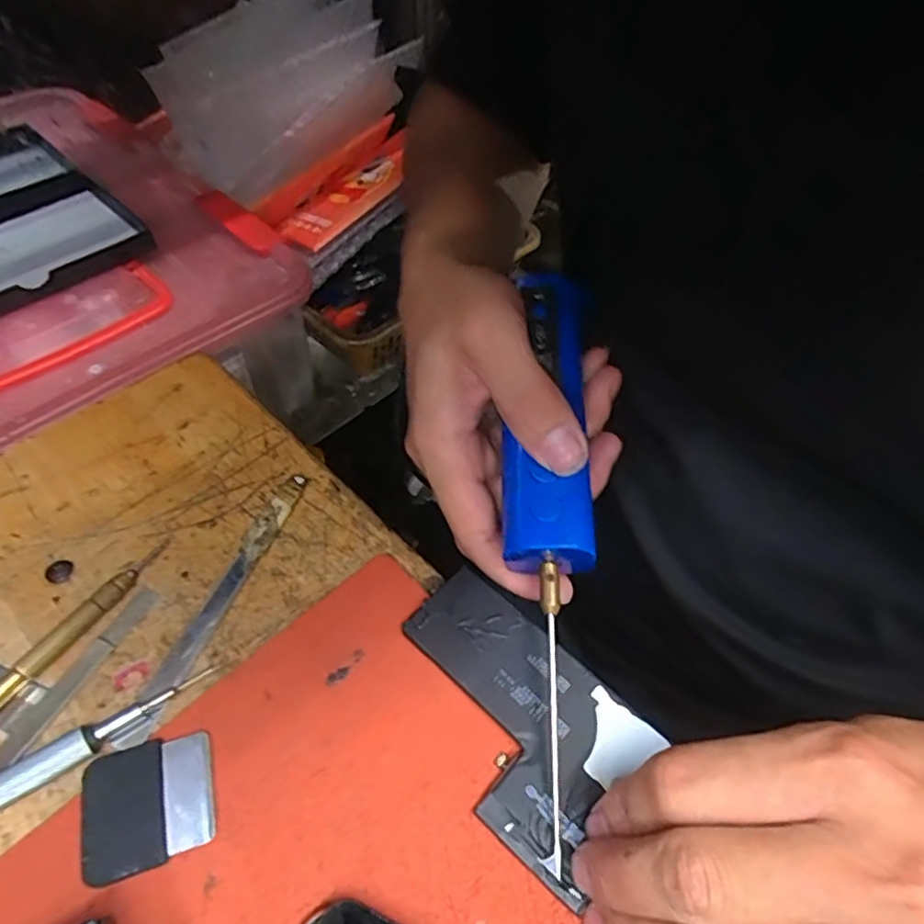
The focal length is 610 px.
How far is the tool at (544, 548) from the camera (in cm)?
23.9
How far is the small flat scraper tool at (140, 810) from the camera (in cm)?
20.8
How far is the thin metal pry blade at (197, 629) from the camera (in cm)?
25.9
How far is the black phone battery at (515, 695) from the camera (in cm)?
22.9
